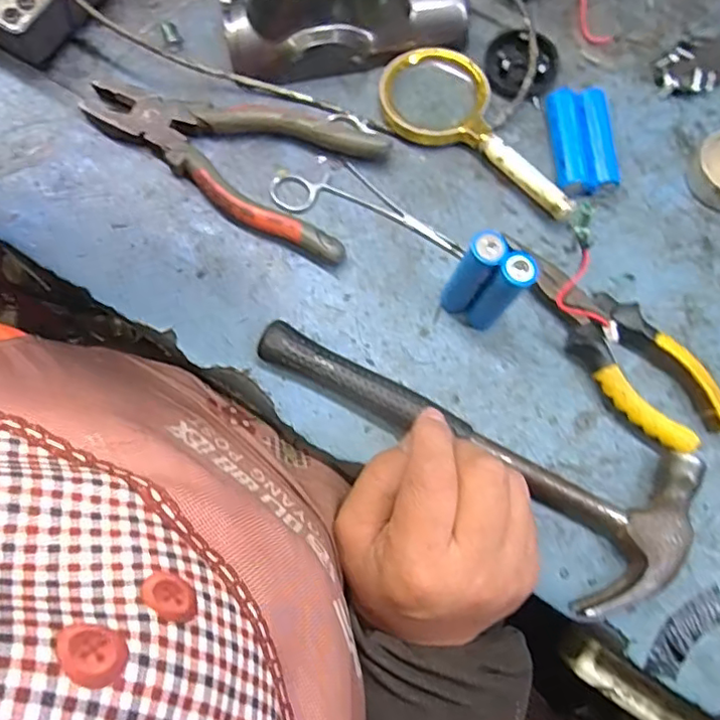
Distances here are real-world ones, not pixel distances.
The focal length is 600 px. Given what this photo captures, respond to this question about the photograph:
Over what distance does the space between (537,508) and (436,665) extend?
0.100 metres

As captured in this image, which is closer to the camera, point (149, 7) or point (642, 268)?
point (642, 268)

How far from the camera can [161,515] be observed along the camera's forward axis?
7.57 inches

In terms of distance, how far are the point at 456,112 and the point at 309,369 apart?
0.197 m

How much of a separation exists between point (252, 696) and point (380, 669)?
141 mm

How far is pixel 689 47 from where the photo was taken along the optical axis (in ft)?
1.333

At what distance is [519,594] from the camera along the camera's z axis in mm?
276

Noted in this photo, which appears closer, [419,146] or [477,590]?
[477,590]

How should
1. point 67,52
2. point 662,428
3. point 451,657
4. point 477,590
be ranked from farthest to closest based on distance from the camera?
point 67,52, point 662,428, point 451,657, point 477,590

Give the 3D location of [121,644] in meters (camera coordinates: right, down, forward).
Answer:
(-0.058, 0.069, 0.143)

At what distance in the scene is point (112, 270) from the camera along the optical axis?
14.41 inches

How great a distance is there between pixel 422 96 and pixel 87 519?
336 millimetres

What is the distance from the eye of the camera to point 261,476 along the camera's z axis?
29.0 cm

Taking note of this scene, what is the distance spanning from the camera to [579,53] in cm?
41.7

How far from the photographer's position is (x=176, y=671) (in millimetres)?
151

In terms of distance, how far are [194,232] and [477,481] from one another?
0.762 ft

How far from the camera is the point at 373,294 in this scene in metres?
0.363

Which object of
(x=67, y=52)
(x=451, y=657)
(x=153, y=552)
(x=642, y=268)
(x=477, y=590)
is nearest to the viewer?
(x=153, y=552)

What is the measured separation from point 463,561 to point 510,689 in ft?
0.314

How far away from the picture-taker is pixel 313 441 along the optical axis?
338mm

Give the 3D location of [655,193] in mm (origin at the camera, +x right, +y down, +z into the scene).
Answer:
(187, -105, 383)

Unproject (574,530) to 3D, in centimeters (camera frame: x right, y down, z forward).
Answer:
(11.8, 9.4, 32.8)
